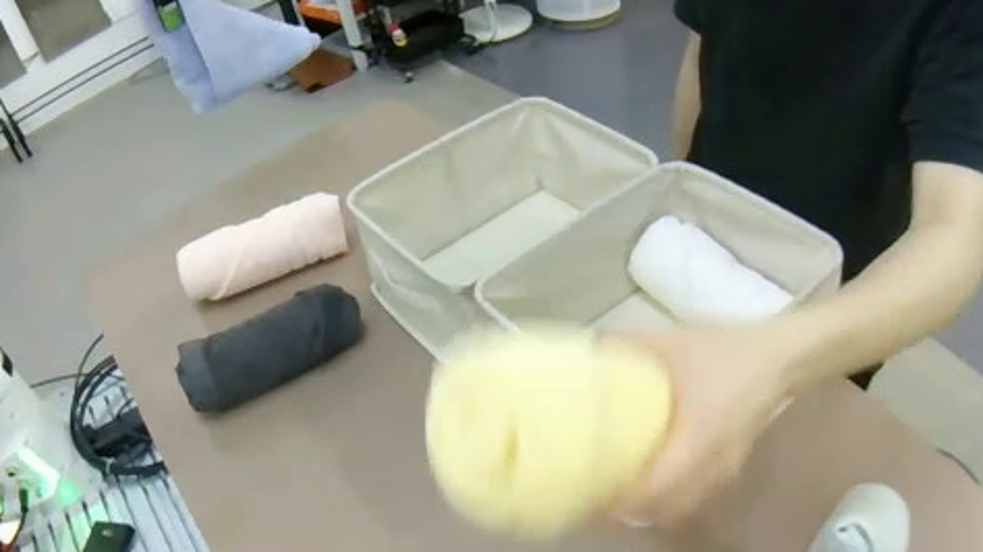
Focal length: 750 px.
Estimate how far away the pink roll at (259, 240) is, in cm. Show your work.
Physical size ≈ 7.8 cm
Endpoints: (252, 220), (274, 279)
Apparent size = √((274 − 252)² + (279 − 220)²) = 63 px
Depth = focal length × physical size / apparent size = 750 × 7.8 / 63 = 92.9 cm
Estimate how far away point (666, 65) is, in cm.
275.2
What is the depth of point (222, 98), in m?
0.903
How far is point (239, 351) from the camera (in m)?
0.783
